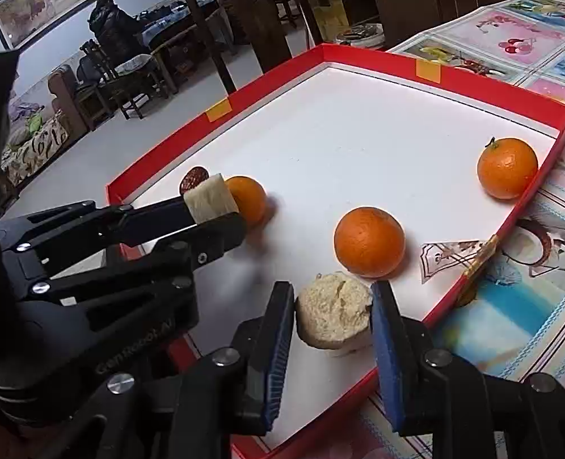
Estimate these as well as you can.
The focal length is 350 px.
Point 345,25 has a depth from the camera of 73.9 inches.
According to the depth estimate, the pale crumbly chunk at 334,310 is 4.5 inches from the camera.
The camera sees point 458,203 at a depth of 7.0 inches.
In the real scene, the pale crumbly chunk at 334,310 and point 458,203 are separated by 4.3 inches, point to point.
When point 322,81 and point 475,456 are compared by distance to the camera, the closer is point 475,456.
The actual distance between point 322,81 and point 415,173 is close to 6.8 inches.
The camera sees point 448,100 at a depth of 9.5 inches.
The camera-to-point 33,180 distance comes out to 140.0 inches.
